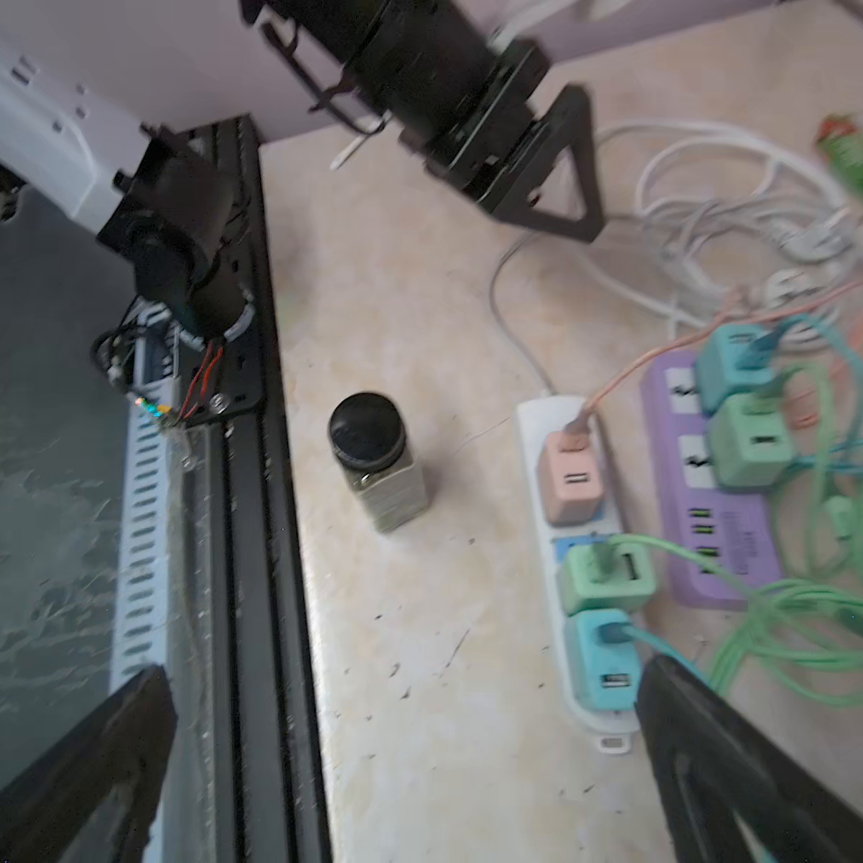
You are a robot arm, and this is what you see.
Q: How far must I push the gripper forward so the fingertips line up with the teal charger plug at x=603, y=662?
A: ~9.0 centimeters.
Q: which way to nudge the arm for the teal charger plug at x=603, y=662, left or right
A: Right.
